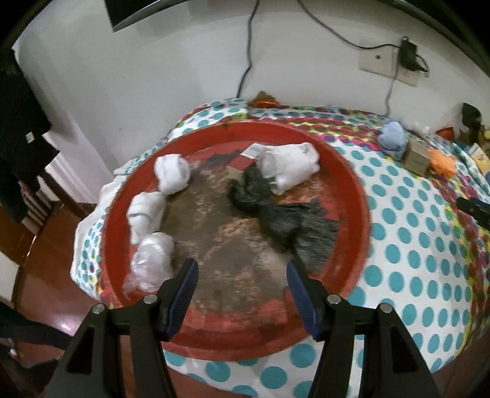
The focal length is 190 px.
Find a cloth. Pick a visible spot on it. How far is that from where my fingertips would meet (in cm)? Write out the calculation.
Where the fingertips would meet: pixel (241, 260), depth ≈ 13.1 cm
Cloth: pixel (290, 165), depth ≈ 20.4 cm
Forward = object depth − fingertip depth = 20.4 − 13.1 = 7.3 cm
Right of the fingertips ≈ 5.5 cm
Down from the fingertips ≈ -8.7 cm
Straight-line distance = √(forward² + right² + down²) = √(7.3² + 5.5² + (-8.7)²) = 12.6 cm
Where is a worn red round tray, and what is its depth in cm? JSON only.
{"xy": [262, 322], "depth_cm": 14.9}
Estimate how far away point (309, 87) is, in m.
0.346
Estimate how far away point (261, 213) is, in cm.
19.1
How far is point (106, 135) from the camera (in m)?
0.561
